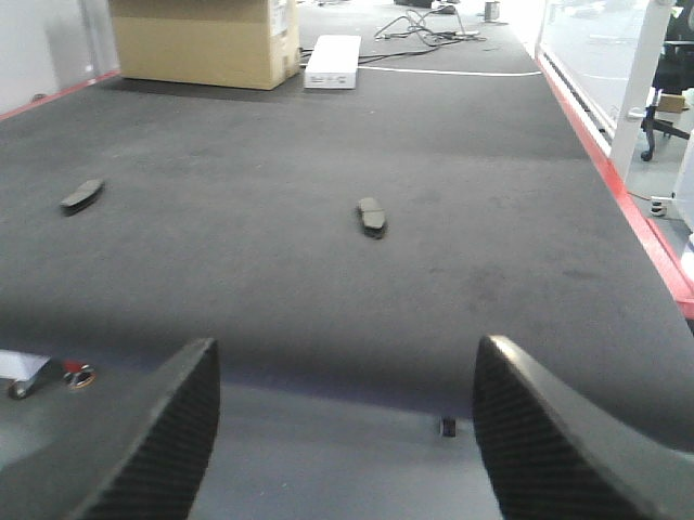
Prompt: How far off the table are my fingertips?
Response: The tips are 11.1 inches up.

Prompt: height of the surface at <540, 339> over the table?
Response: It's 0.0 inches up.

